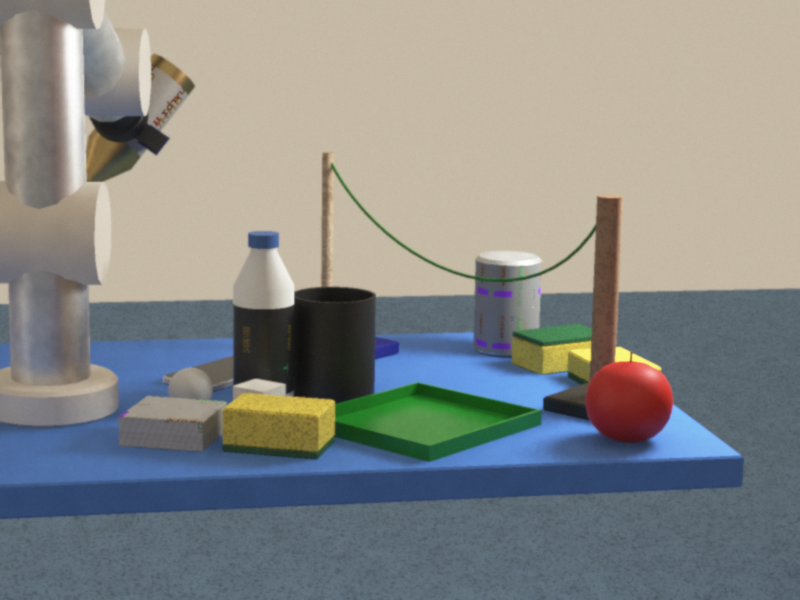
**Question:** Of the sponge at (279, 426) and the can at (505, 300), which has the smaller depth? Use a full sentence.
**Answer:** Between the sponge at (279, 426) and the can at (505, 300), the lens is nearest to the sponge.

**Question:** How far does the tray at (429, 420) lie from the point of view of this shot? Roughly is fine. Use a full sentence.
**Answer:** Along the camera's viewing axis, the tray at (429, 420) is 5 ft out.

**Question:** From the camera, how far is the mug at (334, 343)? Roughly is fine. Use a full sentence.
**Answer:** The z-distance from the camera to the mug at (334, 343) is 5 ft.

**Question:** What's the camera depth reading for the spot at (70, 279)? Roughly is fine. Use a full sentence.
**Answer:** The scene depth at the spot at (70, 279) is 5 ft.

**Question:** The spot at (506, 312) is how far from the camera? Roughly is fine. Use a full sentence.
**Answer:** The estimated depth of the spot at (506, 312) from the camera is 6 ft.

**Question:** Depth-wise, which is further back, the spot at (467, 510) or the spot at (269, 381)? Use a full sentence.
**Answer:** Depth comparison of the spot at (467, 510) and the spot at (269, 381): the farther is the spot at (467, 510).

